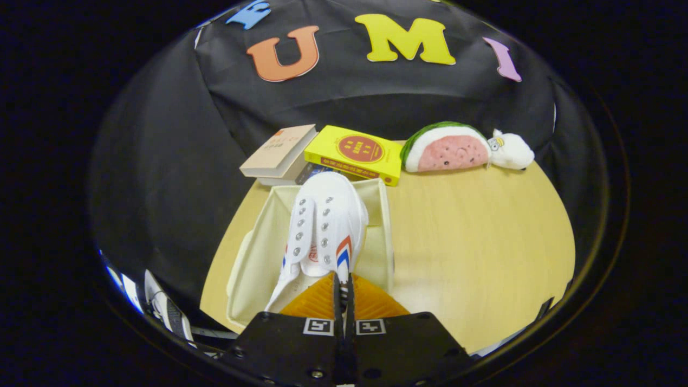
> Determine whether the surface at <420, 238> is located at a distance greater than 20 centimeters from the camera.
yes
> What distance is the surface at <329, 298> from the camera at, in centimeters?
~10 centimeters
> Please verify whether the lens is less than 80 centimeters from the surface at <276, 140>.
yes
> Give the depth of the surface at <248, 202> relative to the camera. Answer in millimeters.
~509 millimeters
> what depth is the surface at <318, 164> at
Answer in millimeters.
~504 millimeters
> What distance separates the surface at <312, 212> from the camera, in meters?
~0.17 meters
